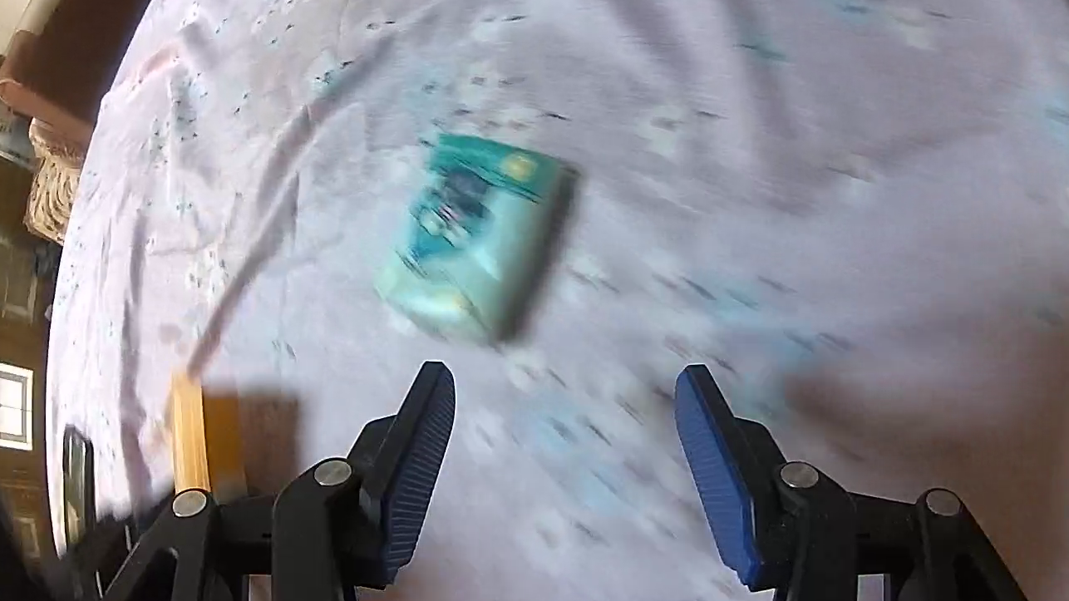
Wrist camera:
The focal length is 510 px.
the teal cartoon-print wrapper width (real): 5.5 cm
the teal cartoon-print wrapper distance to camera: 18.0 cm
